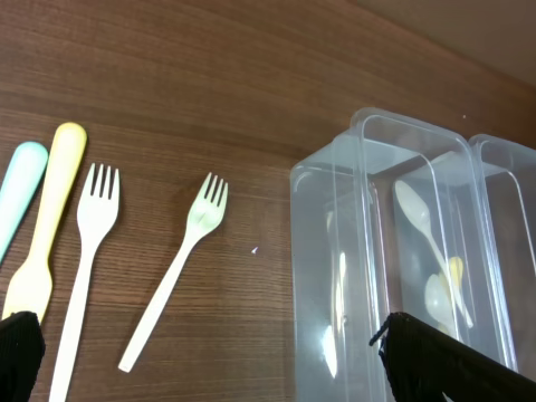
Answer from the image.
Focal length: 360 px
**Question:** As the wrist camera sees it, which direction, left or right, takes the gripper away from contact with the yellow handle near [69, 140]?
**Answer:** right

**Question:** To move the pale blue handle near [27, 166] to the centre of the picture, should it be slid left or right?
**Answer:** right

**Question:** Does a rightward nudge carry the pale blue handle near [27, 166] away from the centre or toward the centre of the image?
**Answer:** toward the centre

